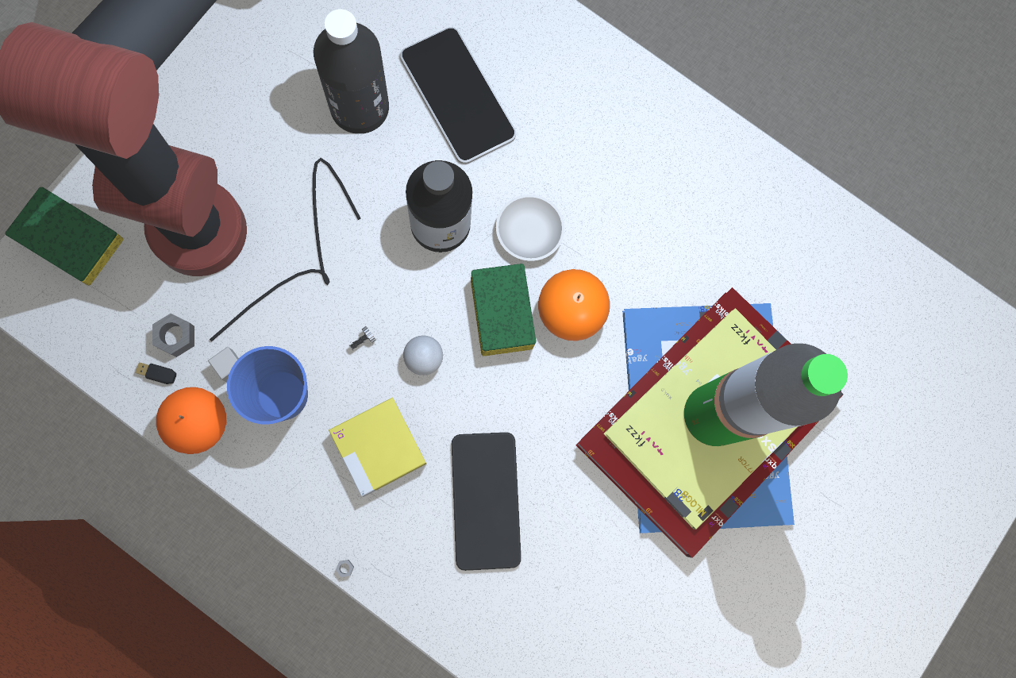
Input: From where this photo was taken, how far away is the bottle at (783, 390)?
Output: Looks like 27.8 in.
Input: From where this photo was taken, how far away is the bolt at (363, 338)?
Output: Looks like 38.9 in.
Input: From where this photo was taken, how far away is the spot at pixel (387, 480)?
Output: Looks like 37.3 in.
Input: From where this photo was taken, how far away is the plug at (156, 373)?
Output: Looks like 38.2 in.
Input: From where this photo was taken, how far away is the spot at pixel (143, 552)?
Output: Looks like 71.8 in.
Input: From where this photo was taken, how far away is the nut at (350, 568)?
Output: Looks like 37.3 in.
